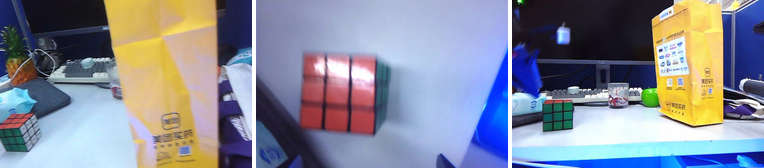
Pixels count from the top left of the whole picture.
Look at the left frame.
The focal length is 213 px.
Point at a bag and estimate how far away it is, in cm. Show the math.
Pixel: (169, 82)
Opposite edges: (122, 91), (217, 89)
Size in the image = √((217 - 122)² + (91 - 89)²) = 95 px
Real size ≈ 9.4 cm
Depth = focal length × real size / size in the image = 213 × 9.4 / 95 = 21.1 cm
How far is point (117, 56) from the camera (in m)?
0.214
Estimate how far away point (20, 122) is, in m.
0.437
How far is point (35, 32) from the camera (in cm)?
77.9
